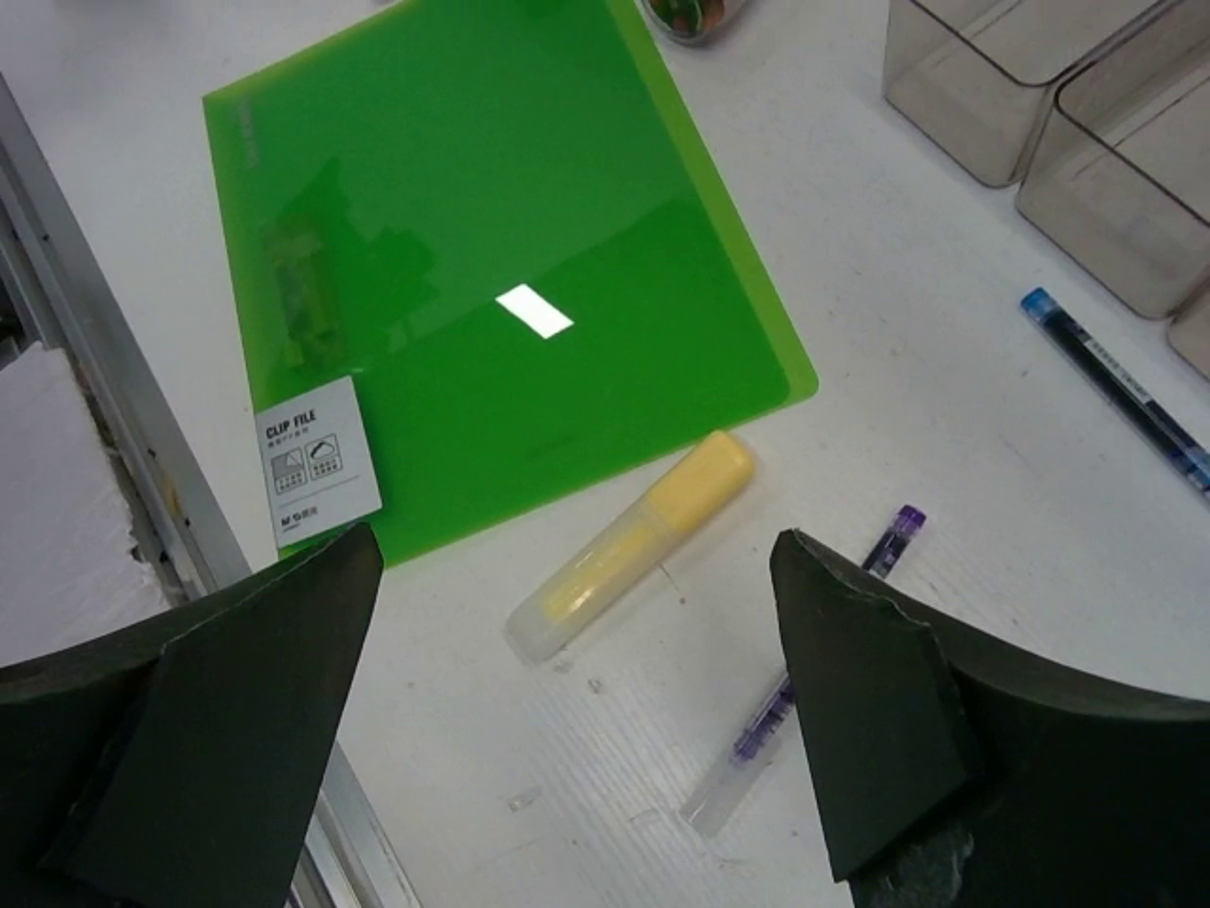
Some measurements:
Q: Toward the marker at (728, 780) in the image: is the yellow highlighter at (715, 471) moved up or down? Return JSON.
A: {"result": "down"}
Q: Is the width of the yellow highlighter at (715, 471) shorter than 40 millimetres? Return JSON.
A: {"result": true}
